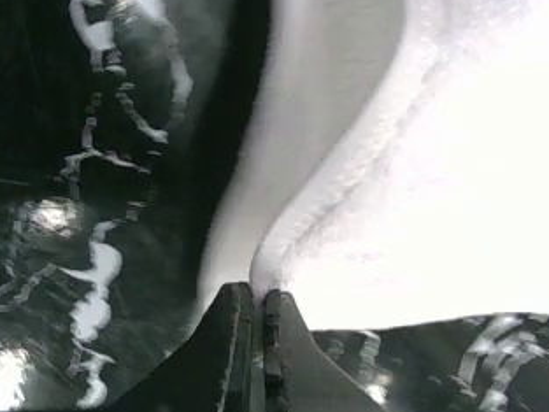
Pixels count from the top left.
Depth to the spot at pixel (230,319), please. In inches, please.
4.7 in
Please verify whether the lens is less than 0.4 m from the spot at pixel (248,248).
yes
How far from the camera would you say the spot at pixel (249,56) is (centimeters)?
15.2 cm
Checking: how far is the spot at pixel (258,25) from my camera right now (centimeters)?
15.0 cm
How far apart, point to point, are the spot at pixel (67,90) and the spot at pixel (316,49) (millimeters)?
56 mm
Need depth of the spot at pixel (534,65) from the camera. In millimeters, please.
178 mm
